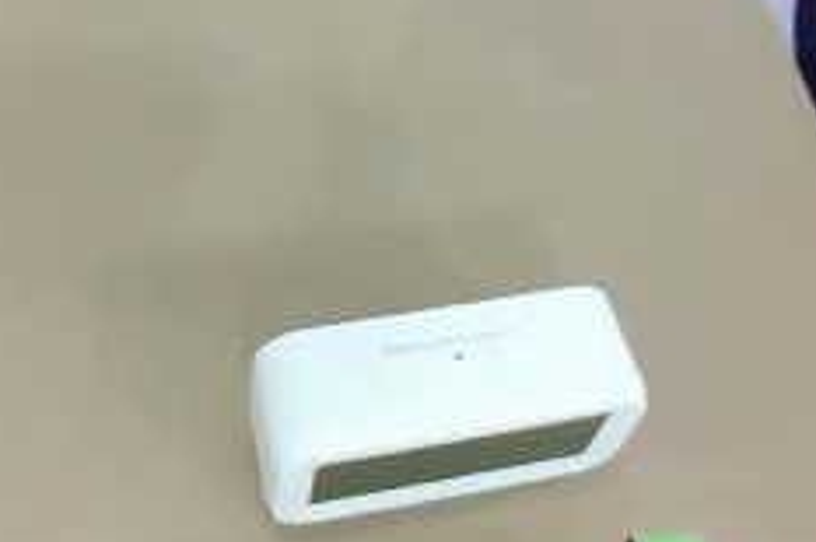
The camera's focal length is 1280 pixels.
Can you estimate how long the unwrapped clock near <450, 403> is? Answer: 5.4in
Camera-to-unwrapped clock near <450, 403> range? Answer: 16.6in
